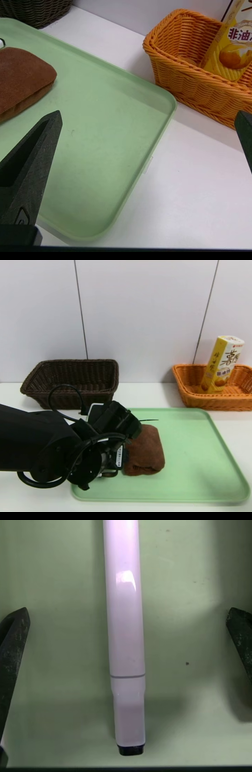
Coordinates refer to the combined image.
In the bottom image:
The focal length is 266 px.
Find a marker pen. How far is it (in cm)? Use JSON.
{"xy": [124, 599], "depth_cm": 11.2}
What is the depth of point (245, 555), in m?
0.125
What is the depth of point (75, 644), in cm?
12.8
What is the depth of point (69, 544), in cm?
12.5
